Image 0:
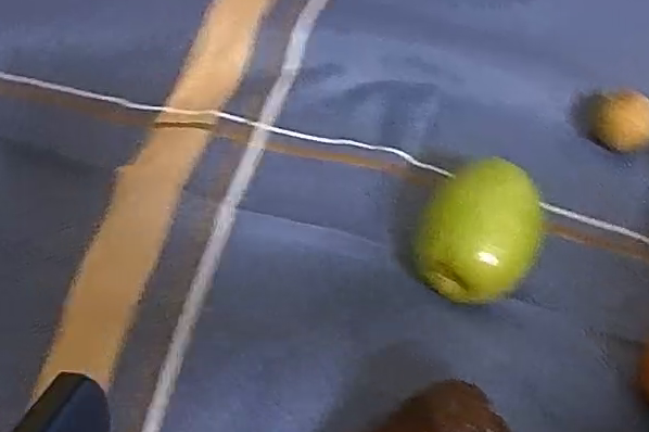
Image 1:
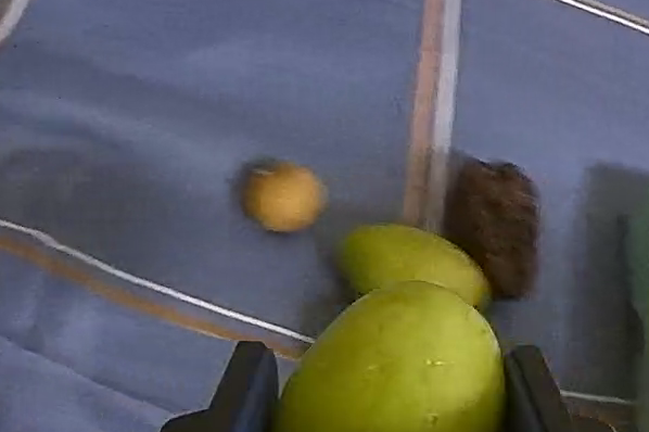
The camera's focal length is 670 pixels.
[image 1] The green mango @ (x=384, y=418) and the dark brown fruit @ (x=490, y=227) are 16.0 centimeters apart.
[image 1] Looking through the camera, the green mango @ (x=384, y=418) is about 9.4 centimeters away.
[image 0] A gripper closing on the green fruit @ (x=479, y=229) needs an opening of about 4.0 centimeters.
